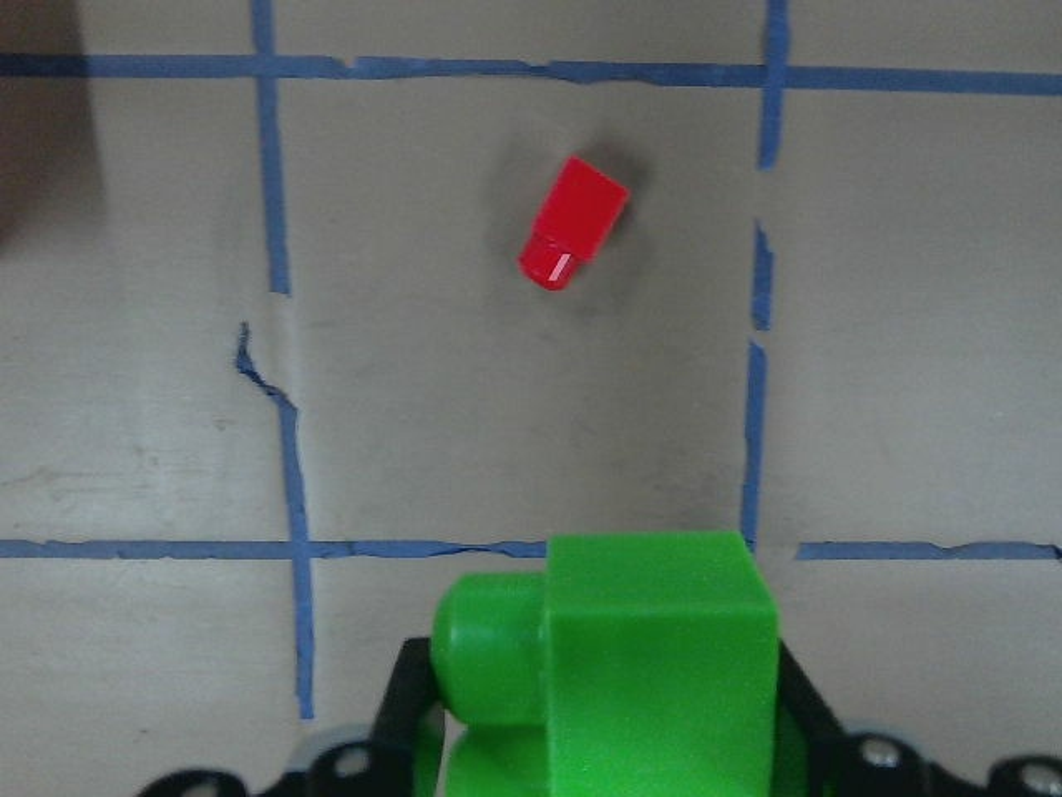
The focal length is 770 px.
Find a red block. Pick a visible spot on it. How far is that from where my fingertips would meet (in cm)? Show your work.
Where the fingertips would meet: pixel (591, 676), depth ≈ 16.0 cm
Red block: pixel (584, 203), depth ≈ 35.0 cm
Forward = object depth − fingertip depth = 35.0 − 16.0 = 19.0 cm
Right of the fingertips ≈ 1.1 cm
Down from the fingertips ≈ -14.6 cm
Straight-line distance = √(forward² + right² + down²) = √(19.0² + 1.1² + (-14.6)²) = 24.0 cm
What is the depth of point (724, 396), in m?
0.399
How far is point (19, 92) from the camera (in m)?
0.358
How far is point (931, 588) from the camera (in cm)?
42.5
